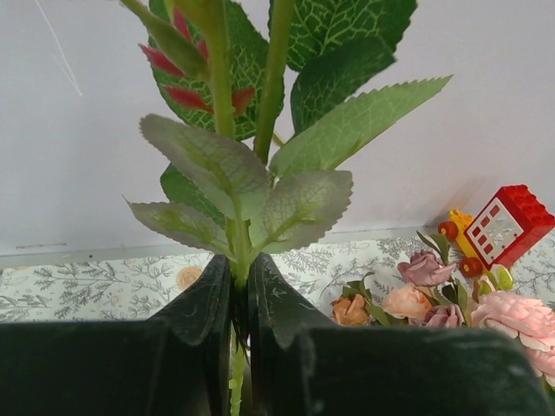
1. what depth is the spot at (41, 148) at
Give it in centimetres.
35.4cm
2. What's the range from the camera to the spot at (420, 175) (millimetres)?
500mm
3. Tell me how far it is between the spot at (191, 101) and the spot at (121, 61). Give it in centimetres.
24.6cm
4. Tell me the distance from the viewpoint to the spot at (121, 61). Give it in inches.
12.1in
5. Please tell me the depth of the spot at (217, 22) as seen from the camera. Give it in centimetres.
8.5cm
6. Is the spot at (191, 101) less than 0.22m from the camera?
yes
